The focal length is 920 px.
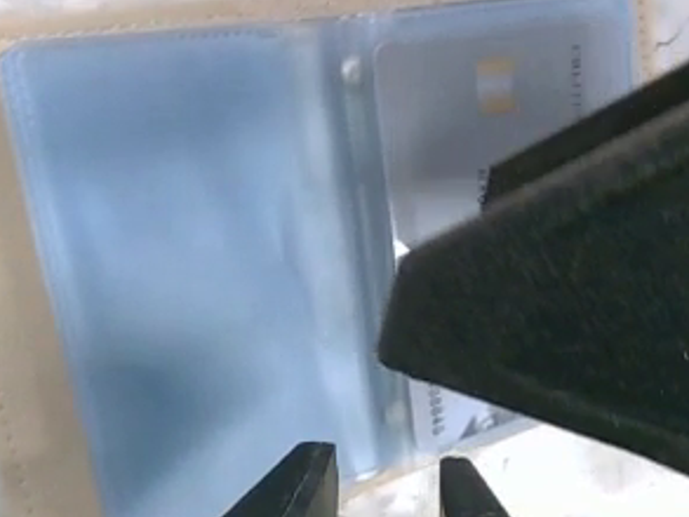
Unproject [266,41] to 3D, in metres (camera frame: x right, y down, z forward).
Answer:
(-0.014, -0.040, 0.179)

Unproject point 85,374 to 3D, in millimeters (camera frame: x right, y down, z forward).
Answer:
(-45, 21, 165)

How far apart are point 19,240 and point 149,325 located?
2.6 centimetres

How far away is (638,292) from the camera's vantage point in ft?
0.272

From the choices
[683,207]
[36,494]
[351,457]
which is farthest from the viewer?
[351,457]

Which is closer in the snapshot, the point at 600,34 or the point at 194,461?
the point at 194,461

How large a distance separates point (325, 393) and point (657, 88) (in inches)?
3.51

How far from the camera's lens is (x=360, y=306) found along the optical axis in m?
0.194

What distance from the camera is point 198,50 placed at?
6.77 inches

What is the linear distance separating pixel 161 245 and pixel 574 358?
104mm

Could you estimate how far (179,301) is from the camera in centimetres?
17.6

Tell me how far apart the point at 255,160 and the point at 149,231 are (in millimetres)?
25

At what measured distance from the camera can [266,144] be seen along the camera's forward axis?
181 mm

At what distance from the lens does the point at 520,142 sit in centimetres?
20.0

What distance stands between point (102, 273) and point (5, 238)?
1.7 cm

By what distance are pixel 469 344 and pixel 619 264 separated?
1.6 cm

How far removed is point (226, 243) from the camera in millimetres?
180

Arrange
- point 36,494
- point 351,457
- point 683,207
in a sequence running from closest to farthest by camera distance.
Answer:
point 683,207 < point 36,494 < point 351,457

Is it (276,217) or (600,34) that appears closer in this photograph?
(276,217)

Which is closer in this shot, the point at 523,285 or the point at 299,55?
the point at 523,285

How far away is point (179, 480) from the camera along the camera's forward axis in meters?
0.174

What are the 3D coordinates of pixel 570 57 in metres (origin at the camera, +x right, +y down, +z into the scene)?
(0.050, -0.044, 0.205)

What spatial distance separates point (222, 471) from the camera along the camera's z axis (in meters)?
0.179
